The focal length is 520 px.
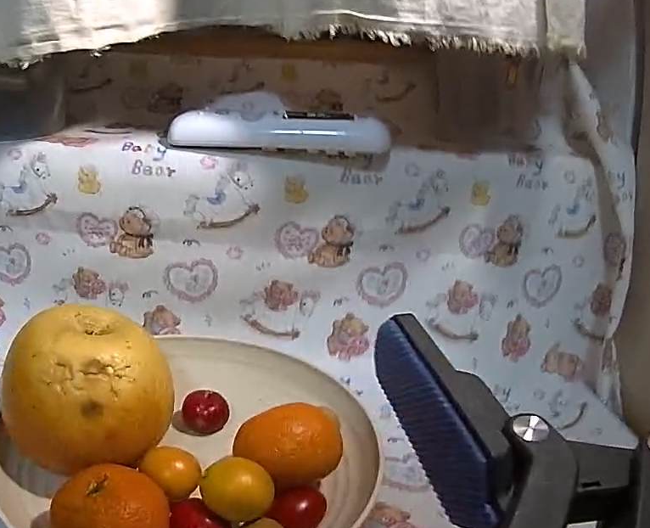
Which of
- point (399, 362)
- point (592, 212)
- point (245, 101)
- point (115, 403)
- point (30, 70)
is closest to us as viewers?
point (399, 362)

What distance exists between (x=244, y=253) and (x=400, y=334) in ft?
0.794

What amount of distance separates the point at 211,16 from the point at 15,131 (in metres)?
0.163

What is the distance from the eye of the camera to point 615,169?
1.115ft

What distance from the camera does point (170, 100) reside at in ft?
1.294

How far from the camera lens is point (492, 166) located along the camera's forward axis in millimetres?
348

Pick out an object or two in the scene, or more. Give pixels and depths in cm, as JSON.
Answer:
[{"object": "plate", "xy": [344, 514], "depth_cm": 22.3}, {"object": "pomelo", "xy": [87, 389], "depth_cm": 20.1}]

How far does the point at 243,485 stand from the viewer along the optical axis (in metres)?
0.197

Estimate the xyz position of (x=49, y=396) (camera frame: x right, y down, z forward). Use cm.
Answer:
(-11.3, 6.1, 19.6)

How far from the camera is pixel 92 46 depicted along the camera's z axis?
0.237 meters

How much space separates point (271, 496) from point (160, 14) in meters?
0.277

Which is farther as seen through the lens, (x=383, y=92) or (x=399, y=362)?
(x=383, y=92)

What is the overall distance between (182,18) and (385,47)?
0.203 metres

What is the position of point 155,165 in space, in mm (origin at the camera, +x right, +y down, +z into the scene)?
(-105, -61, 309)

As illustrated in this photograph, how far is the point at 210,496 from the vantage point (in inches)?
7.71

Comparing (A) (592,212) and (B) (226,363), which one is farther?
(A) (592,212)

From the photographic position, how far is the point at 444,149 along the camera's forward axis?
34.4cm

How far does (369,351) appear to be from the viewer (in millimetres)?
374
